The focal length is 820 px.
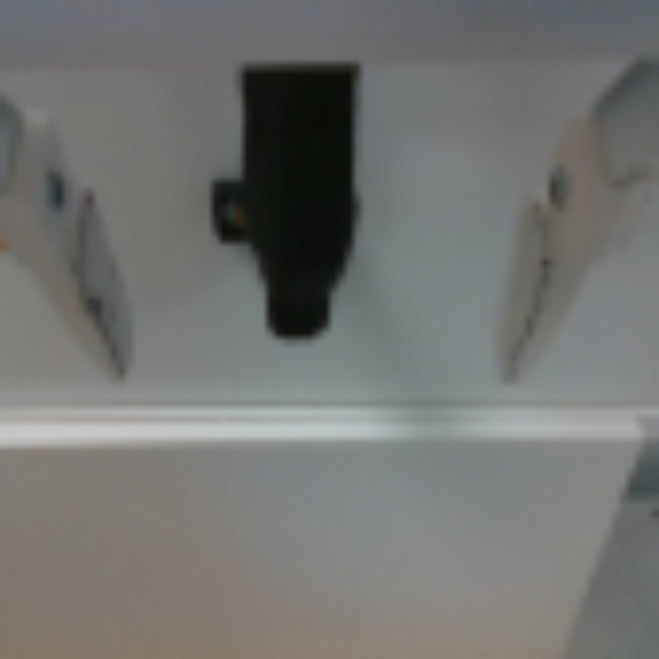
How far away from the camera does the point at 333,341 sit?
0.350m

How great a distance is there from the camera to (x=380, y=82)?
10.90 inches

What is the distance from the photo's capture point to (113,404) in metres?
0.364

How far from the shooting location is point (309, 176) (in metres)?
0.211

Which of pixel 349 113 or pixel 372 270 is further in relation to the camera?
pixel 372 270

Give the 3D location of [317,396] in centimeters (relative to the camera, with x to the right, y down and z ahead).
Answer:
(-0.9, 3.0, 37.1)

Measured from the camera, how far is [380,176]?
0.984 feet

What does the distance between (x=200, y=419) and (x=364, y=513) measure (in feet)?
0.315

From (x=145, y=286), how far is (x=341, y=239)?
0.127 m

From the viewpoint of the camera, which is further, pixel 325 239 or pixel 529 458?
pixel 529 458

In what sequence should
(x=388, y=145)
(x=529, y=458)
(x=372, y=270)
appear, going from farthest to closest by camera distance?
(x=529, y=458)
(x=372, y=270)
(x=388, y=145)

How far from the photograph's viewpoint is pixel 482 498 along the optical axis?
400 millimetres

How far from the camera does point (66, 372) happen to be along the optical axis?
353 millimetres

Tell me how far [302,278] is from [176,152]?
0.293 feet

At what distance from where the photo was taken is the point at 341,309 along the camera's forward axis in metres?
0.339

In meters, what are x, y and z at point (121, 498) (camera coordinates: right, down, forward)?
(-0.099, 0.077, 0.380)

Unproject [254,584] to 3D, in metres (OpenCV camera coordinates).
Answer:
(-0.043, 0.133, 0.434)

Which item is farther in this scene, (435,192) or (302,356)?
(302,356)

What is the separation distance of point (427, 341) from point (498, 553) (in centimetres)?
14.2

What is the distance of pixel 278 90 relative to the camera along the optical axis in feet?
0.642

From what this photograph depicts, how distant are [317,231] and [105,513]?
22.4 cm

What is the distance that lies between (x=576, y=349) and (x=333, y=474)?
0.403 ft

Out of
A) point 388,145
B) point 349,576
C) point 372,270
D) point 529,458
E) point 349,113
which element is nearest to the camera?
point 349,113
